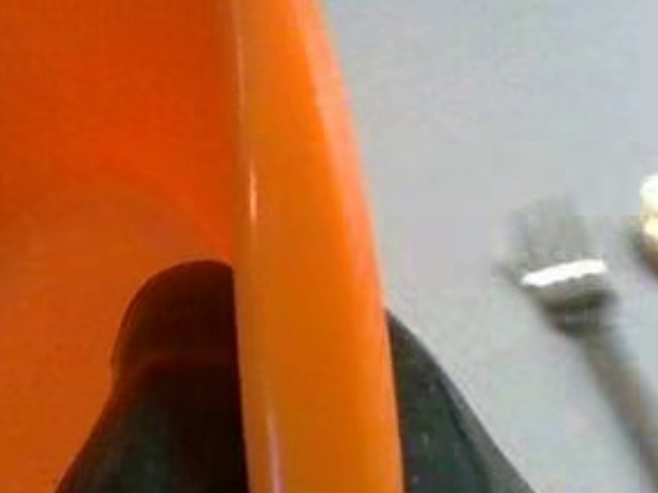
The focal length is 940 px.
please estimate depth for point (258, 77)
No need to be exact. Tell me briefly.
From the viewpoint of this photo, point (258, 77) is 6 centimeters away.

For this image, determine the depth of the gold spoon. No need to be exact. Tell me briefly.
The camera can't see the gold spoon from here.

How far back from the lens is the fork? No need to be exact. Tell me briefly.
The range from the camera to the fork is 27 centimeters.

